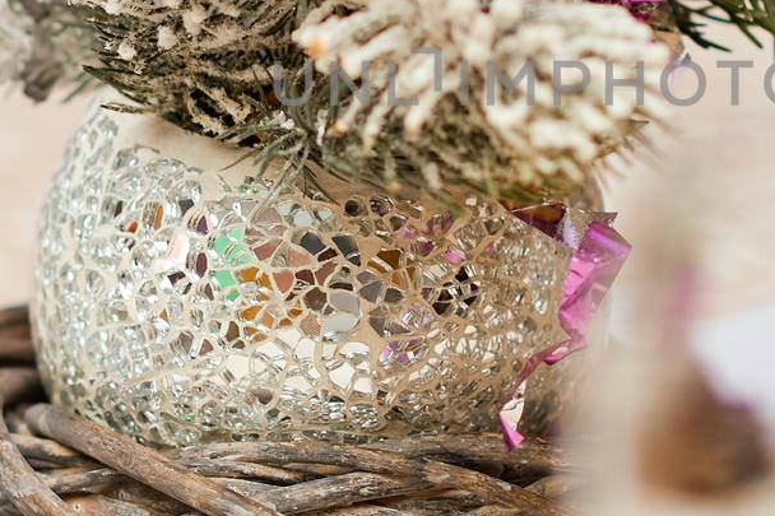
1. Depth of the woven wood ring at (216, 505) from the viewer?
57.8 centimetres.
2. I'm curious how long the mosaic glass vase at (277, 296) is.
11.1 centimetres.
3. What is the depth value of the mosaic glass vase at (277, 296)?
59.9 centimetres.
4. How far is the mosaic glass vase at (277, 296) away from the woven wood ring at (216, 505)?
4.5 centimetres.
